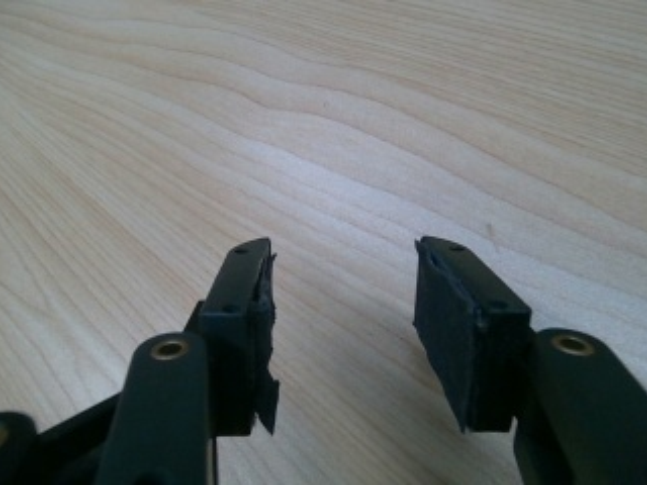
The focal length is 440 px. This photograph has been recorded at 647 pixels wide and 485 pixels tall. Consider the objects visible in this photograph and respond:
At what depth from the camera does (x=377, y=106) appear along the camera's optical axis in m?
0.160

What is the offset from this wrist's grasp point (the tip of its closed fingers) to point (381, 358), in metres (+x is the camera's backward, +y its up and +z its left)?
(-0.005, -0.025, -0.010)

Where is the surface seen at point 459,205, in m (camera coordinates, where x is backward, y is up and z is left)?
(-0.135, 0.011, -0.041)

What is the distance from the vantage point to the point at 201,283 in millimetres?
139

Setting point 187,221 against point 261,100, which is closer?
point 187,221

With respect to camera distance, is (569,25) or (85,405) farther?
(569,25)

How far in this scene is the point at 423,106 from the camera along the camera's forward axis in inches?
6.13

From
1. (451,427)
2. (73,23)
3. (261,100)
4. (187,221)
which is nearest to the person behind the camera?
(451,427)

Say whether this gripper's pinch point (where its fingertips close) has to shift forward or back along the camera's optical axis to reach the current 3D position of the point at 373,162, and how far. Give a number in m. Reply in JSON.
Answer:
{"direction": "forward", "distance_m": 0.036}

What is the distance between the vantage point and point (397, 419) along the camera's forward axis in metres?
0.110

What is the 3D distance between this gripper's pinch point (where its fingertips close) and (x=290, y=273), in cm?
2.7

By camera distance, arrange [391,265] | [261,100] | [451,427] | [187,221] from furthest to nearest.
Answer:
[261,100] > [187,221] > [391,265] > [451,427]

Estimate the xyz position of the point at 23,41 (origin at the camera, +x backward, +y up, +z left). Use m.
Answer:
(-0.231, 0.109, 0.163)

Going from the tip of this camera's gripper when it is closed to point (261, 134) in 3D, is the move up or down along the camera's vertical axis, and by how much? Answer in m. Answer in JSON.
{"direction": "up", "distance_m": 0.047}

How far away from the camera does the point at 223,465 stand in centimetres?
11.2

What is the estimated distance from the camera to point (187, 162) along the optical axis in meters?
0.165

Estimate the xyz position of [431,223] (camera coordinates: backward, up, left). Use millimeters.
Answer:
(-134, 6, -33)

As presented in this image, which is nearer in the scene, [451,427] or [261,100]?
[451,427]

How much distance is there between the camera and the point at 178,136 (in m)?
0.173

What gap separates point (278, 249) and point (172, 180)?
5.4 cm

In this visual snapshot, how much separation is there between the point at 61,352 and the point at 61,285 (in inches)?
0.98

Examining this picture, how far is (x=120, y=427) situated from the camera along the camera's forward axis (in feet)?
0.165

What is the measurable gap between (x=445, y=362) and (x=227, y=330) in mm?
41

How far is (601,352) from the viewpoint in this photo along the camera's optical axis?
0.066 m

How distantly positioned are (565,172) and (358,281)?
7.0 cm

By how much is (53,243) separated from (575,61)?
7.74 inches

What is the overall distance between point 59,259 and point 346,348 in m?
0.110
